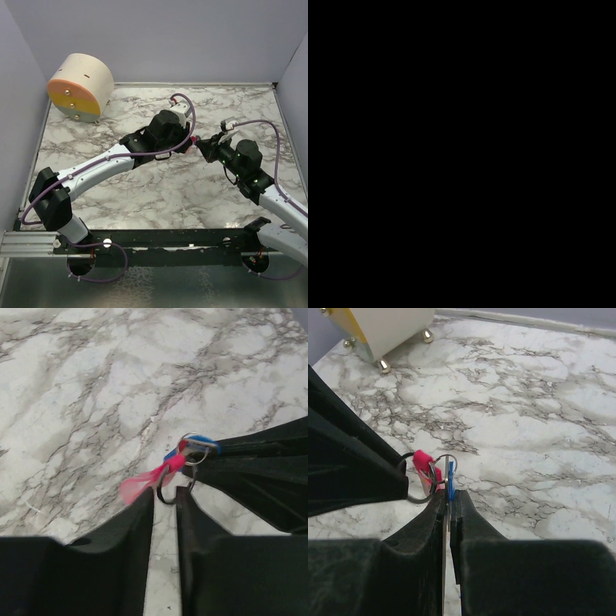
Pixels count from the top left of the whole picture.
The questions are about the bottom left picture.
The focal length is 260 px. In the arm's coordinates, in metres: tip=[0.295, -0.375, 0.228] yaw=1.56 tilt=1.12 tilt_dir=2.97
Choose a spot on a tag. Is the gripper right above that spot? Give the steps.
Tag: pixel (197, 441)
Spot straight below the gripper: (120, 506)
Gap right in the picture ≈ 0.015 m
Gap up in the picture ≈ 0.028 m
Picture right, in the arm's axes = (cos(yaw), sin(yaw)) = (cos(1.56), sin(1.56)) = (0.011, 1.000)
Picture up, in the arm's axes = (-sin(yaw), cos(yaw)) = (-1.000, 0.011)
Move = gap right · picture right + gap up · picture up = 0.015 · (0.011, 1.000) + 0.028 · (-1.000, 0.011) = (-0.028, 0.015) m
New position = tip + move = (0.295, -0.375) + (-0.028, 0.015) = (0.267, -0.360) m
Distance to move = √((-0.028)² + 0.015²) = 0.032 m
Lined up (within 0.02 m)? 0.032 ≥ 0.02, so no
